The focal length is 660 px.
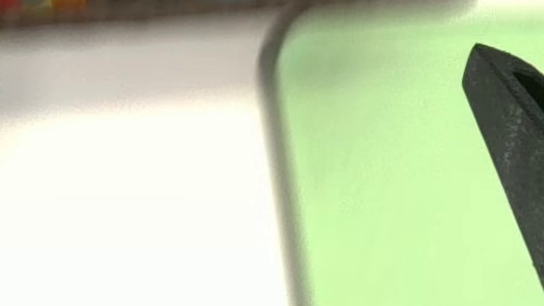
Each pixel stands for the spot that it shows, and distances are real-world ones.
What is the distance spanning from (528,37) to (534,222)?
357mm

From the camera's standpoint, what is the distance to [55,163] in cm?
35.6

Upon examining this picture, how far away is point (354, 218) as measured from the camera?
0.386m

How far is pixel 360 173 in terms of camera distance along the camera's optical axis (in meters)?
0.392

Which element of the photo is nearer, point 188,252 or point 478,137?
point 188,252

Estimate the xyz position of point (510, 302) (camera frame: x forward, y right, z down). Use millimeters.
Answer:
(395, 128, 80)

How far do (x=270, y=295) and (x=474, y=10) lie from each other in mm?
219

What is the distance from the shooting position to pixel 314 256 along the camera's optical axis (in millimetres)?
376

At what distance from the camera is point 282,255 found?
0.373 m

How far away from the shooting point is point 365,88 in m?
0.404

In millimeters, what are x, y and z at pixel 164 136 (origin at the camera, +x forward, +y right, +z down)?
(372, -62, -10)

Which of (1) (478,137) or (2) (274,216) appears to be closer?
(2) (274,216)

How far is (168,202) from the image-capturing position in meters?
0.365

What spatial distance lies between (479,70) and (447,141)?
0.949 feet

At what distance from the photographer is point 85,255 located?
1.147 feet

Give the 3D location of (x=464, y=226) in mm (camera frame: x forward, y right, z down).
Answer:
(399, 106, 40)

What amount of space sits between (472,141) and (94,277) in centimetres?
23.2

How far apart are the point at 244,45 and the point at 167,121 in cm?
6.6

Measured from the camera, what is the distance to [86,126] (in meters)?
0.364
